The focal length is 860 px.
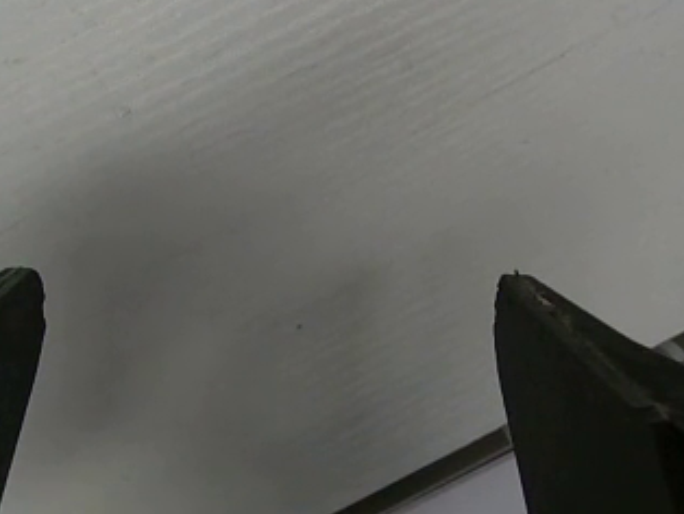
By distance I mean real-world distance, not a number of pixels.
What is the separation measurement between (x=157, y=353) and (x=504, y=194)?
10.1cm

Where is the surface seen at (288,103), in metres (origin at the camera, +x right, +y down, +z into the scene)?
(-0.013, -0.038, 0.208)

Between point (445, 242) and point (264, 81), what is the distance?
2.57 inches

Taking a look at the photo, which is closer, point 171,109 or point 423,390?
point 171,109

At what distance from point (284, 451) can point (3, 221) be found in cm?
10.1

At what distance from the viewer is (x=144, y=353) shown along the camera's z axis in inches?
8.91

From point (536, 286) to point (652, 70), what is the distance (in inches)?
4.43

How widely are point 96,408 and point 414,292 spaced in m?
0.091

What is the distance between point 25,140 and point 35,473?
0.308 feet

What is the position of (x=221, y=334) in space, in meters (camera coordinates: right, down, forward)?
(-0.032, 0.020, 0.228)

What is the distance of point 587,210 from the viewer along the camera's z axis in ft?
0.770

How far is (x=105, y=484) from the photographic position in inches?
9.41

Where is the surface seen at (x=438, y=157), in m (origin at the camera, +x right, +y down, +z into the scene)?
(0.025, -0.026, 0.221)

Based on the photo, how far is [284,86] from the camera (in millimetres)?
206

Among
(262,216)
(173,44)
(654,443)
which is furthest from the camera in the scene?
(262,216)

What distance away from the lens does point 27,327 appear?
141 mm

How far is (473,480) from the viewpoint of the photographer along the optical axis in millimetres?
258

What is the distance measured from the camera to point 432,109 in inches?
8.49

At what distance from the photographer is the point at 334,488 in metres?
0.254

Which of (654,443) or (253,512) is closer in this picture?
(654,443)

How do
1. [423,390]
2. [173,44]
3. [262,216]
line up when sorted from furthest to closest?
[423,390] > [262,216] > [173,44]

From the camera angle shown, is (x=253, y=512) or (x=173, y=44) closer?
(x=173, y=44)

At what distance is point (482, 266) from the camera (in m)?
0.235
